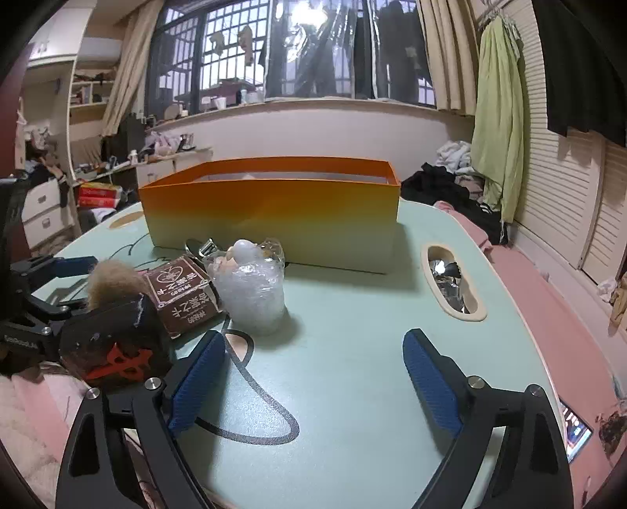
**The surface at <287, 369> vs the surface at <350, 126>, which is nearer the lens? Reply in plain English.**
The surface at <287, 369>, I think.

**the surface at <120, 204> vs the surface at <160, 358>, which is further away
Reply in plain English.**
The surface at <120, 204> is farther.

**Depth reading at the surface at <180, 135>? Reply in plain English.**
It's roughly 147.4 cm from the lens.

